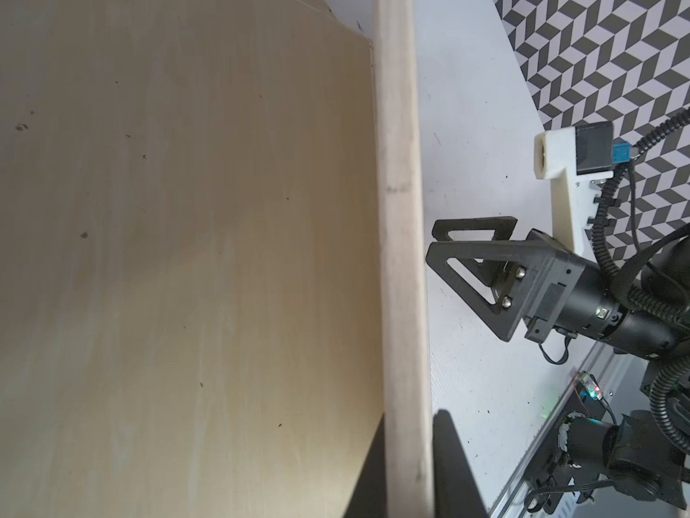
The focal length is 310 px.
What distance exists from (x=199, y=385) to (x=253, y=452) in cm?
5.5

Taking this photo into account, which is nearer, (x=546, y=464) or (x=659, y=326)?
(x=659, y=326)

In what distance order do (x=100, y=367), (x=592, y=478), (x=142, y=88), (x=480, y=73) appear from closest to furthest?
(x=100, y=367)
(x=142, y=88)
(x=592, y=478)
(x=480, y=73)

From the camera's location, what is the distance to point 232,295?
0.747 ft

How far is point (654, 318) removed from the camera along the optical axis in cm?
21.5

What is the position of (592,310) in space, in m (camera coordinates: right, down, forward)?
(0.196, 0.038, 0.223)

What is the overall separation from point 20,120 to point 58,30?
0.06 metres

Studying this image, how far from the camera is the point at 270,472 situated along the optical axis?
0.22 m

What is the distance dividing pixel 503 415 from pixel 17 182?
0.50m

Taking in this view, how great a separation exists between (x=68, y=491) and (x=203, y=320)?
3.87 inches

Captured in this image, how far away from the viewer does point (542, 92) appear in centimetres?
55.7

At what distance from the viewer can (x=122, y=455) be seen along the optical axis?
0.619ft

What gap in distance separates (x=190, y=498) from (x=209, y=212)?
0.551ft

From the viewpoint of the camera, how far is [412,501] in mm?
60

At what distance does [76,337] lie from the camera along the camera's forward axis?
0.627 ft

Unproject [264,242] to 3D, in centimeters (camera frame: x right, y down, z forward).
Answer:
(-5.8, -1.1, 24.4)

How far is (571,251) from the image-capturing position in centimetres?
22.5

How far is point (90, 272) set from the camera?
0.20 metres

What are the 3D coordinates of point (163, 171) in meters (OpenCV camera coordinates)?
(-0.118, -0.054, 0.225)

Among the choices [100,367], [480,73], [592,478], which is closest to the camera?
[100,367]

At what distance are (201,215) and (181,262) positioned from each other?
0.03 metres

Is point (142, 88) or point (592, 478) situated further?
point (592, 478)

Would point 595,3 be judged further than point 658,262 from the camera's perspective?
Yes
